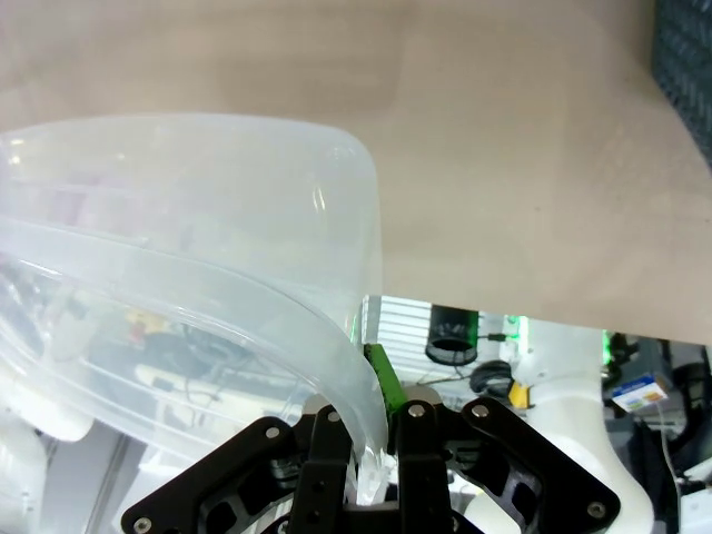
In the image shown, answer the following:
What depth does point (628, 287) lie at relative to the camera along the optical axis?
0.337 m

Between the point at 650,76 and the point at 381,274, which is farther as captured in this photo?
the point at 381,274

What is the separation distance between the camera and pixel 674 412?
70.19 inches

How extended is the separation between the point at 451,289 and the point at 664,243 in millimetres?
216

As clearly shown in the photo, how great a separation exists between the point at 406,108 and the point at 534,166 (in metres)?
0.103

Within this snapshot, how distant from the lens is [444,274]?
1.247 feet

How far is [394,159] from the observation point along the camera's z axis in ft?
0.967

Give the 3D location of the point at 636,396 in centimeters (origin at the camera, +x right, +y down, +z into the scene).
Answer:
(107.8, 46.9, 124.0)

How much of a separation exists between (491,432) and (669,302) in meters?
0.384

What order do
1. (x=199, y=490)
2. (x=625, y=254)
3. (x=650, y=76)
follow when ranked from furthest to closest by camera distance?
(x=625, y=254) > (x=650, y=76) > (x=199, y=490)

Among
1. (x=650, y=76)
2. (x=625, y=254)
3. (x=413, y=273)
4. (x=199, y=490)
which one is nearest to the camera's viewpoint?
(x=199, y=490)

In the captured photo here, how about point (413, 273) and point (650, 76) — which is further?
point (413, 273)

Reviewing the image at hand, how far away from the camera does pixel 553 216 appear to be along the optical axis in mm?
300

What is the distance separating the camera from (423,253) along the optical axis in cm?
36.5

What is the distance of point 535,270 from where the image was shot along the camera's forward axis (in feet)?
1.148

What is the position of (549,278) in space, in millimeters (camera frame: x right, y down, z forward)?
(182, 4, 354)

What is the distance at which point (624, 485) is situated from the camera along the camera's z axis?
34.8 cm

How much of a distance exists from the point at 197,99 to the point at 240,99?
0.130ft

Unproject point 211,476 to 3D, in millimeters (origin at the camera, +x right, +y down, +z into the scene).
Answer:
(-35, 48, 84)

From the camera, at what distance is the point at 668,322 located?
1.181 ft

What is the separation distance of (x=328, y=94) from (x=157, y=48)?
0.470 feet

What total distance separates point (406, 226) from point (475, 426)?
0.852ft

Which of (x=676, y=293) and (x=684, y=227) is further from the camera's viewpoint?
(x=676, y=293)
